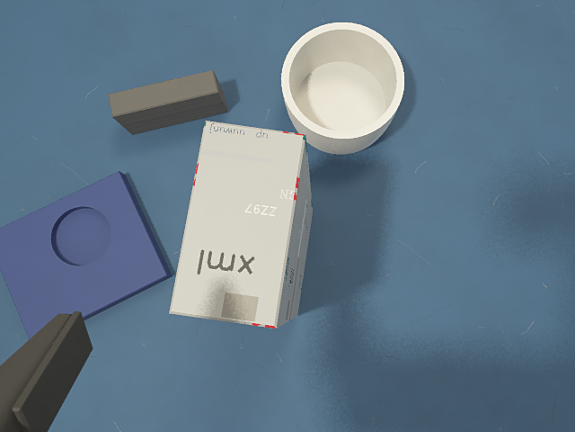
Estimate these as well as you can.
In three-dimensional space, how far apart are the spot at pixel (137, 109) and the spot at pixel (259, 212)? 0.172 m
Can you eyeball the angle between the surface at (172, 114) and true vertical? 0°
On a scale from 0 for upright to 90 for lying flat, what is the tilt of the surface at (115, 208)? 90°
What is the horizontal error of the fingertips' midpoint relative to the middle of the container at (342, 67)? 0.137 m
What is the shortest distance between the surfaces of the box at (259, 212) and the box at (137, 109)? 0.065 m
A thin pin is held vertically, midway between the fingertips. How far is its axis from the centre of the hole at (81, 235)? 0.157 m
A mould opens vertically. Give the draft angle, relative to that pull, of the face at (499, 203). 90°
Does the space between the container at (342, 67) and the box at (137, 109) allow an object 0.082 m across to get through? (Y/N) N
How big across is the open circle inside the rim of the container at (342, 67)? 0.063 m
